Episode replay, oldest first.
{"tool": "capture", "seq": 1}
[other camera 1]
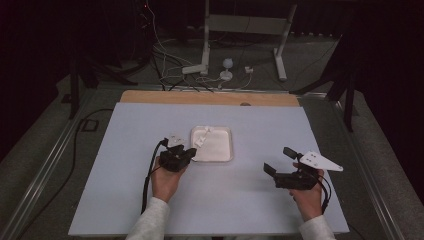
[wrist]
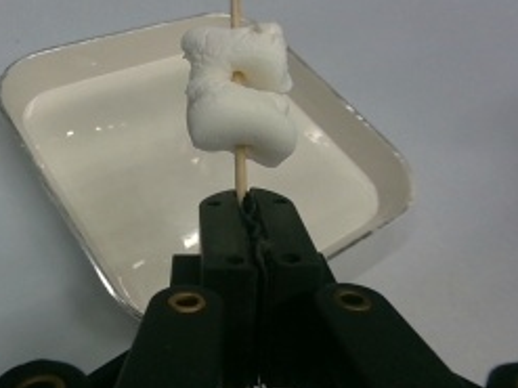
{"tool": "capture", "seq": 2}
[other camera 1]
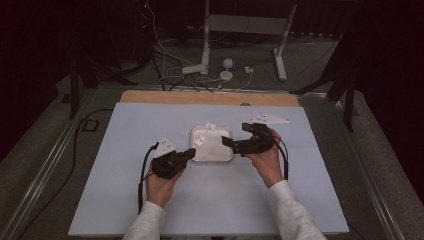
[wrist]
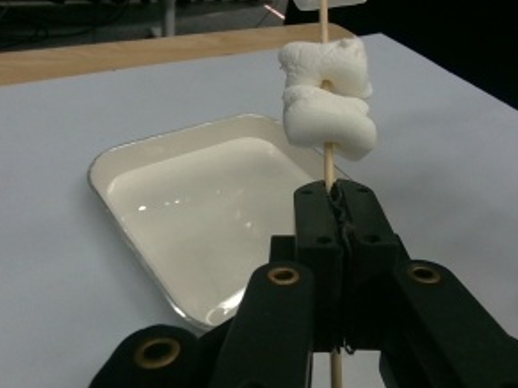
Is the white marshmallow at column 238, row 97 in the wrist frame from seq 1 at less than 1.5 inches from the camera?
no

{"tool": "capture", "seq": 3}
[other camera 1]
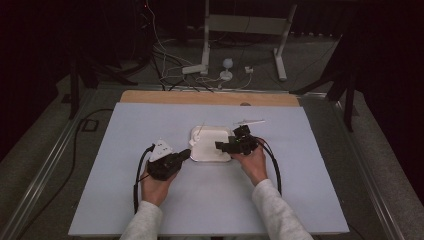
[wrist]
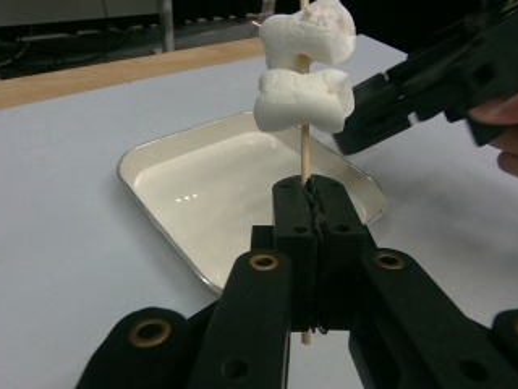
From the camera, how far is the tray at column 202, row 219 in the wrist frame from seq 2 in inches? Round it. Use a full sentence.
The tray at column 202, row 219 in the wrist frame from seq 2 has a depth from the camera of 10 inches.

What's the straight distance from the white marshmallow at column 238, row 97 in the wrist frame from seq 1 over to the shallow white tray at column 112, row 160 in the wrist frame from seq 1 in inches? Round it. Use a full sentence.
Measured in 3D, the distance from the white marshmallow at column 238, row 97 in the wrist frame from seq 1 to the shallow white tray at column 112, row 160 in the wrist frame from seq 1 is 5 inches.

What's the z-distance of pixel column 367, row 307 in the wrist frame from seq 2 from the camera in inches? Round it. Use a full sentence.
In camera coordinates, pixel column 367, row 307 in the wrist frame from seq 2 has a depth of 3 inches.

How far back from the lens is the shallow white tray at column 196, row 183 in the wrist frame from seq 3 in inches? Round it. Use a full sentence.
In camera coordinates, the shallow white tray at column 196, row 183 in the wrist frame from seq 3 has a depth of 10 inches.

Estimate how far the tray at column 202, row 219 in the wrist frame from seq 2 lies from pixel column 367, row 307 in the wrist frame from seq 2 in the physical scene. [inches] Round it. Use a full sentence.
The vector from pixel column 367, row 307 in the wrist frame from seq 2 to the tray at column 202, row 219 in the wrist frame from seq 2 has a length of 7 inches.

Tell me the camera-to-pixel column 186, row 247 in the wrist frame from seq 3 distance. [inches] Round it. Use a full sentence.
The z-distance from the camera to pixel column 186, row 247 in the wrist frame from seq 3 is 9 inches.

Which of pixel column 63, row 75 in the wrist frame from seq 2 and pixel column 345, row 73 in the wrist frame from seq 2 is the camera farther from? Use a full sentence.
Comparing how far pixel column 63, row 75 in the wrist frame from seq 2 and pixel column 345, row 73 in the wrist frame from seq 2 are from the camera, the farther is pixel column 63, row 75 in the wrist frame from seq 2.

